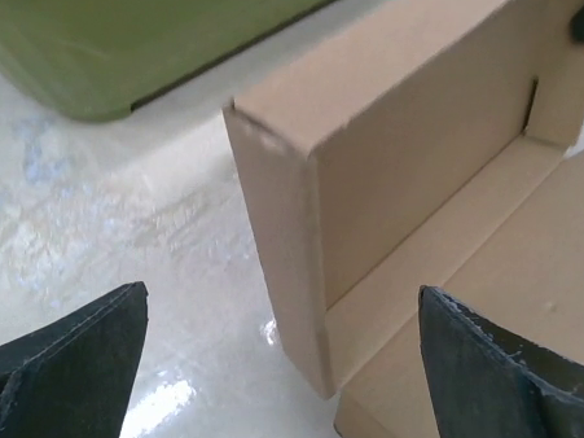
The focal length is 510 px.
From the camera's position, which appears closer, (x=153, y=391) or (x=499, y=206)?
(x=499, y=206)

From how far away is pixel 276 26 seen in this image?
375 mm

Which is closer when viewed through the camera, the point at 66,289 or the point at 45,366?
the point at 45,366

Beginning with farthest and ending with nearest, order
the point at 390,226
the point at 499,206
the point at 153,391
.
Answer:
the point at 153,391 > the point at 499,206 > the point at 390,226

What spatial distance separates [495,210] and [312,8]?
240 millimetres

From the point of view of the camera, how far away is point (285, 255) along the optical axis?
0.16 meters

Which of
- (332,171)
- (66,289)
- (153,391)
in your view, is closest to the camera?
(332,171)

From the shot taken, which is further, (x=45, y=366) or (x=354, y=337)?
(x=354, y=337)

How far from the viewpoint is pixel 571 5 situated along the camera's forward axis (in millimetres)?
229

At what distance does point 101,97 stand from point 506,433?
0.31 m

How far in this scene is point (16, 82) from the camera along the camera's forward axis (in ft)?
1.03

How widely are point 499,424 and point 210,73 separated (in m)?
0.35

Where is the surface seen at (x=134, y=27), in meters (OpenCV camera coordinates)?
(-0.089, -0.108, 0.287)

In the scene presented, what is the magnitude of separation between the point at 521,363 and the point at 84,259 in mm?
307

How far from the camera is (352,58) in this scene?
0.434ft

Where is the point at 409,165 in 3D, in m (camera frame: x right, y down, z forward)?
(0.051, -0.023, 0.216)

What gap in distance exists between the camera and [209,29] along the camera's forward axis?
33.0cm

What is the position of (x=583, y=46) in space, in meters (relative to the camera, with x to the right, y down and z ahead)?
(0.143, -0.085, 0.239)

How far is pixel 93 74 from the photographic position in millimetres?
304

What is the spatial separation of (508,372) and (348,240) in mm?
131

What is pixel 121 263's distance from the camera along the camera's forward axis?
337 millimetres

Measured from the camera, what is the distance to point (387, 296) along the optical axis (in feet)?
0.77

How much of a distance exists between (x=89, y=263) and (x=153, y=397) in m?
0.10
